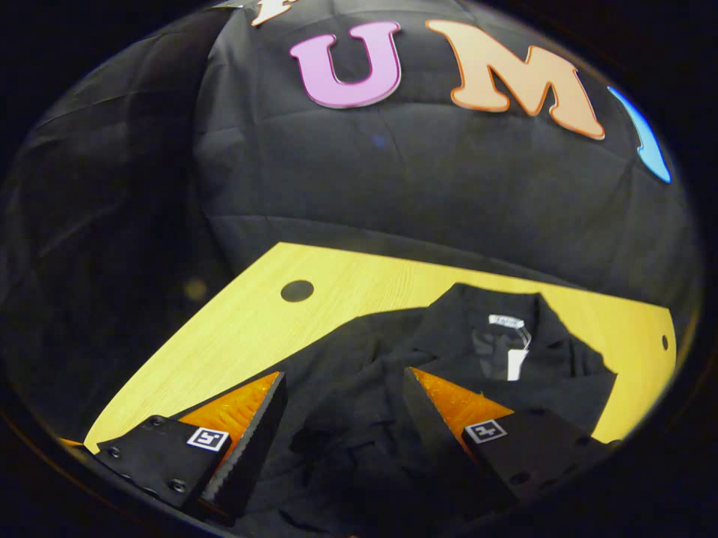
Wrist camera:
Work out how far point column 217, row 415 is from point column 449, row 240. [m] My estimate is 0.555 m.
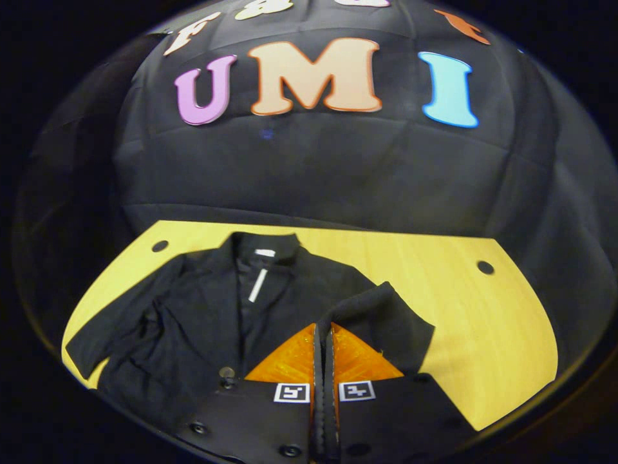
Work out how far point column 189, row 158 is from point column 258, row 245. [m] My estimate is 0.473 m.
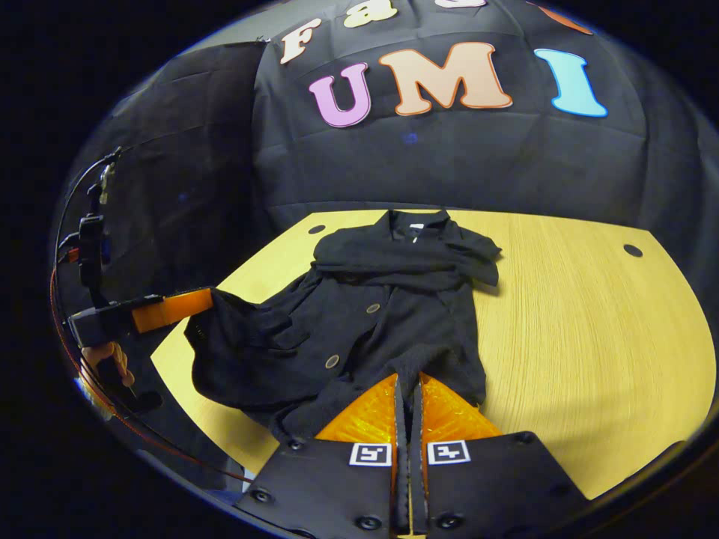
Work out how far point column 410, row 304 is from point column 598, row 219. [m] My estimate is 0.643 m.
